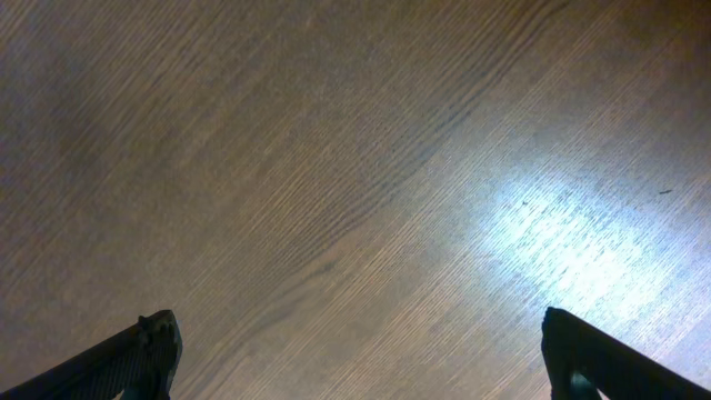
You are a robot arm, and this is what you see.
Q: So how far away from us is pixel 478,72 in this picture? In mm, please. Format: JSON
A: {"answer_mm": 271}
Q: Looking at this photo, what's the depth of pixel 502,243? In mm, please. Format: JSON
A: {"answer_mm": 292}
Q: Could you estimate how far pixel 190,333 is from the camera? In mm, please. Format: JSON
A: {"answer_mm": 282}
Q: Distance between pixel 502,243 and pixel 69,63 please
In mm, please. Format: JSON
A: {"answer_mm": 348}
Q: Give me the range from the camera to pixel 406,191. In mm, please. Format: JSON
A: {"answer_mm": 280}
Q: From this vantage point, how far off is pixel 69,63? In mm, please. Format: JSON
A: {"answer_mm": 249}
